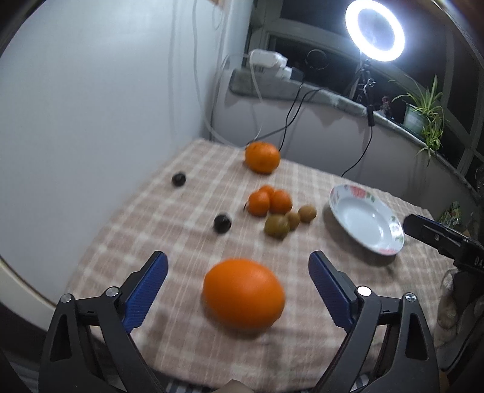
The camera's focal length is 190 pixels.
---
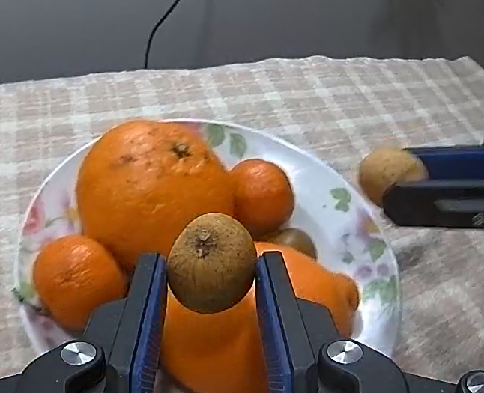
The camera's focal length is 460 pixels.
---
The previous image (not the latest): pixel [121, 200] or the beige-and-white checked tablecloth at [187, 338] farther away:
Pixel [121, 200]
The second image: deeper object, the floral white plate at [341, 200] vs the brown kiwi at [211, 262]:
The floral white plate
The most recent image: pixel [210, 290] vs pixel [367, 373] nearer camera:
Pixel [367, 373]
